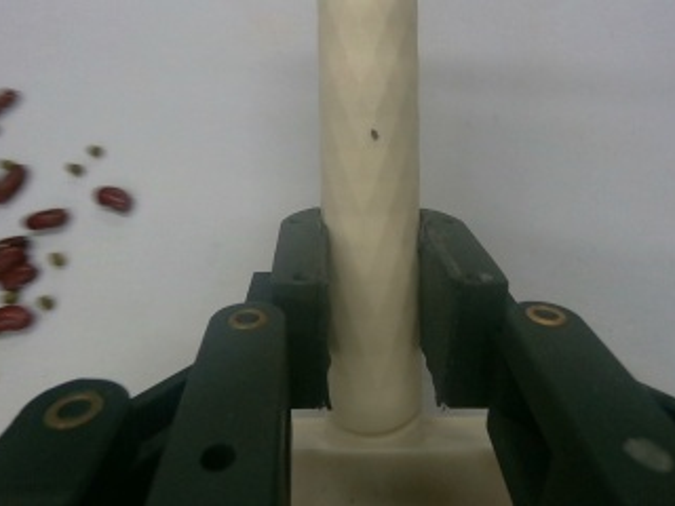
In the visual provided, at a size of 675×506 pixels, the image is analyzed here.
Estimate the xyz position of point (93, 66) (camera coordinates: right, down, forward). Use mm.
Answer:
(-104, -79, 193)

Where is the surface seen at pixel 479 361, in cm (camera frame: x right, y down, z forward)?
(2.4, 1.8, 7.8)

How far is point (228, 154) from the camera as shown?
163 mm

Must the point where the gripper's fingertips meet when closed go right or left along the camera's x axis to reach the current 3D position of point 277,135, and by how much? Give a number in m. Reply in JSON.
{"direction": "left", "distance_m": 0.029}

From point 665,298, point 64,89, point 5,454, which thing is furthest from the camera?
point 64,89

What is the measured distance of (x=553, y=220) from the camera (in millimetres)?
134

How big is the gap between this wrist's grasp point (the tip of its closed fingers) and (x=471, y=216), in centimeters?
4.5

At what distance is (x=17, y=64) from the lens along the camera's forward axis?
202mm

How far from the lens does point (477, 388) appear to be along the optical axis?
7.9 cm

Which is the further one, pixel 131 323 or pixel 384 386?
pixel 131 323

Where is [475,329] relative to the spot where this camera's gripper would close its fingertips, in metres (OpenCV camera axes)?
(0.015, 0.006, -0.036)

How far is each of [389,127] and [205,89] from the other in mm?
114

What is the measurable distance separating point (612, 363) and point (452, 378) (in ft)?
0.081

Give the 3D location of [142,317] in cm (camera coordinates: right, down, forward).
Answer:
(-6.2, 2.0, 14.5)

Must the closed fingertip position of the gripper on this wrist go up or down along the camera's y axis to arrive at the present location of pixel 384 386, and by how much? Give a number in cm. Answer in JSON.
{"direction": "down", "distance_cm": 2.0}

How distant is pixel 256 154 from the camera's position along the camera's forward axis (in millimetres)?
160

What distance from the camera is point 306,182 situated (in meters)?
0.153

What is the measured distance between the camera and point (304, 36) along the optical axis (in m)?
0.178

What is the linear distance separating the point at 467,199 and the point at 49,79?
0.182 metres

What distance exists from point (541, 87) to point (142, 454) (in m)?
0.153

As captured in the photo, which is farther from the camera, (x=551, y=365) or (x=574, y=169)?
(x=574, y=169)

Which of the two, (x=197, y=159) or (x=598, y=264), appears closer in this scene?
(x=598, y=264)

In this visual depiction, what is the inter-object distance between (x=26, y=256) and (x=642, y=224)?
0.198 m

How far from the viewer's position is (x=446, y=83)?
158 millimetres

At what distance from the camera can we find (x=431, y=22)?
170 mm

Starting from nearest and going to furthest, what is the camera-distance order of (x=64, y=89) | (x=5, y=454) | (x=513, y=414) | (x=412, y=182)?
1. (x=5, y=454)
2. (x=513, y=414)
3. (x=412, y=182)
4. (x=64, y=89)

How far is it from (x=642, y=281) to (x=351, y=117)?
3.66 inches
